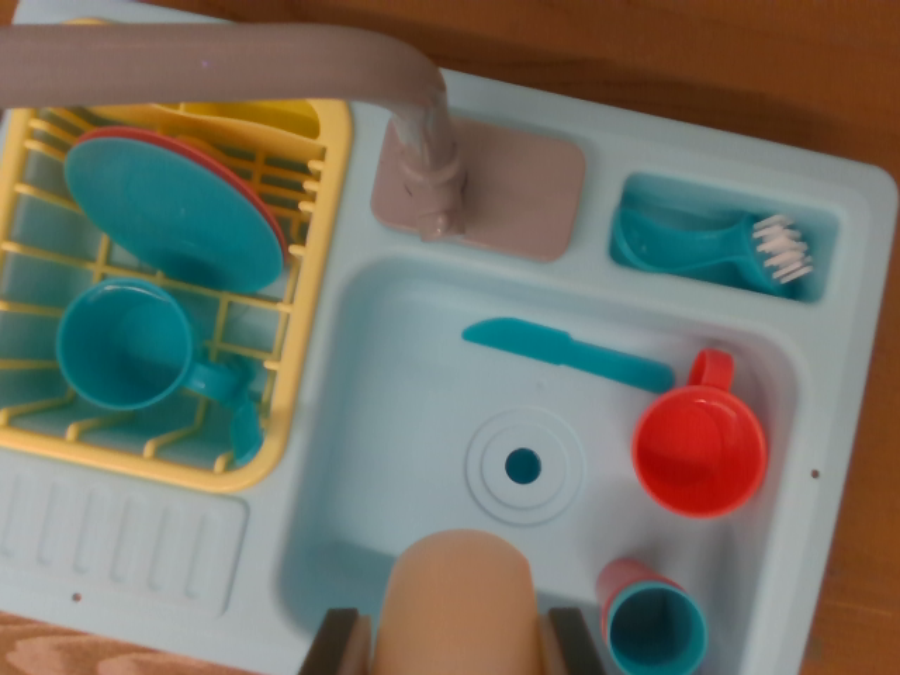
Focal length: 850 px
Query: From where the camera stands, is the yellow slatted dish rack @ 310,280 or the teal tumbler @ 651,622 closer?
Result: The yellow slatted dish rack is nearer the lens.
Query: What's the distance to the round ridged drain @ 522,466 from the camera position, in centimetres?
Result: Estimated at 43.0 centimetres.
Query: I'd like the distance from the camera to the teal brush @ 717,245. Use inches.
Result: It's 15.0 inches away.
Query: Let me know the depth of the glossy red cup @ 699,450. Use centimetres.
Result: Estimated at 42.3 centimetres.
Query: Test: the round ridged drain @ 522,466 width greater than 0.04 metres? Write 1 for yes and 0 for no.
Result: 1
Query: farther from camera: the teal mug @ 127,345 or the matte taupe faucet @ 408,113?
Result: The teal mug is deeper.
